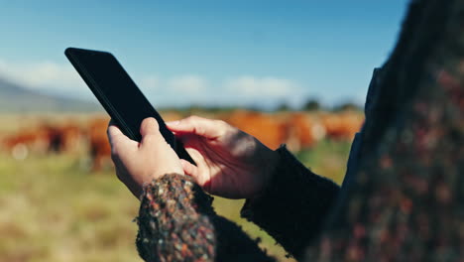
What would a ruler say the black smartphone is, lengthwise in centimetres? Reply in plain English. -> The real-world length of the black smartphone comes to approximately 14.5 cm.
